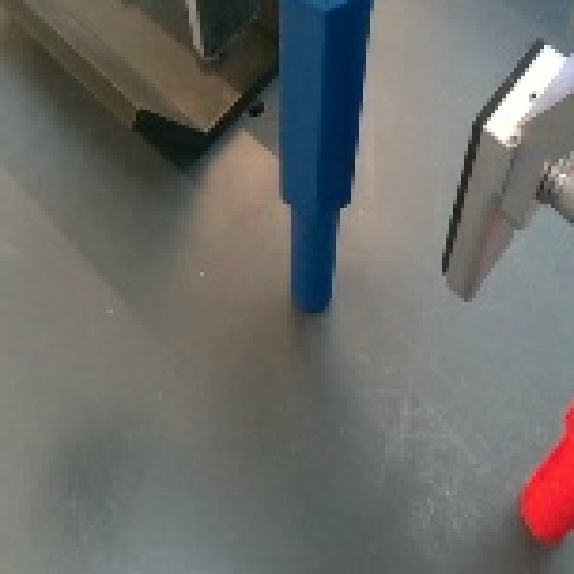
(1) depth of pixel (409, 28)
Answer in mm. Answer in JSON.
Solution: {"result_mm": 261}
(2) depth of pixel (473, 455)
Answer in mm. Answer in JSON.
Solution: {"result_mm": 183}
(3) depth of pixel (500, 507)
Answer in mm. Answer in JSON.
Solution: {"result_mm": 177}
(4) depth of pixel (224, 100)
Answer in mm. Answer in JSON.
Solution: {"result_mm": 235}
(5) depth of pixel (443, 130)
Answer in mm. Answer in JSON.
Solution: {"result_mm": 237}
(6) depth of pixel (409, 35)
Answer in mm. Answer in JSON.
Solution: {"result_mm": 259}
